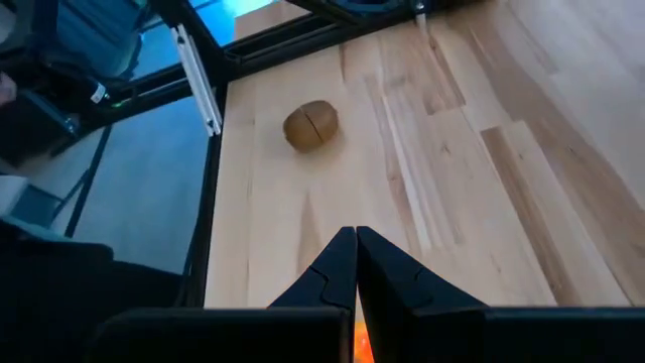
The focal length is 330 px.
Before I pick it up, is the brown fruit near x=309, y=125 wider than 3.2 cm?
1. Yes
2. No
1. Yes
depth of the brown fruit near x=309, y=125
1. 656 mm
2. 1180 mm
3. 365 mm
3. 365 mm
